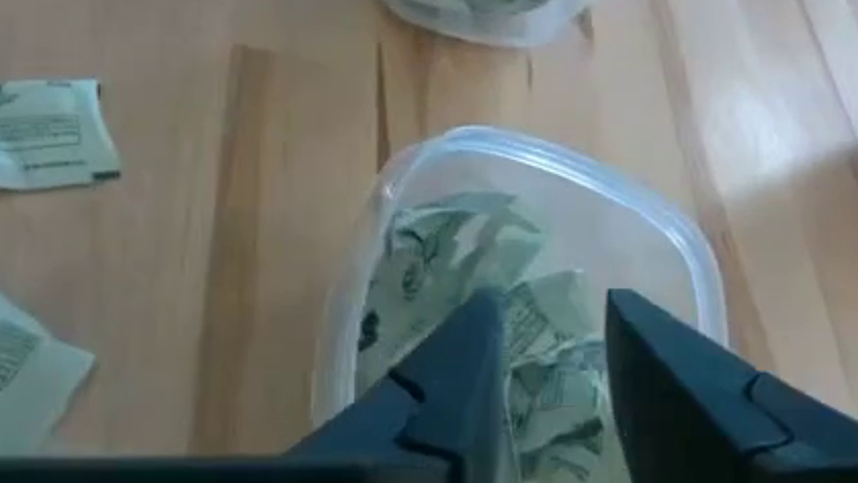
jaw tips to the pale paper sachet at <3, 134> forward along the gripper's pointing direction	6 centimeters.
the pale paper sachet at <3, 134> lateral side vs the fingertips	Left.
Image up/down needed from the tool axis for the pale paper sachet at <3, 134>	Up.
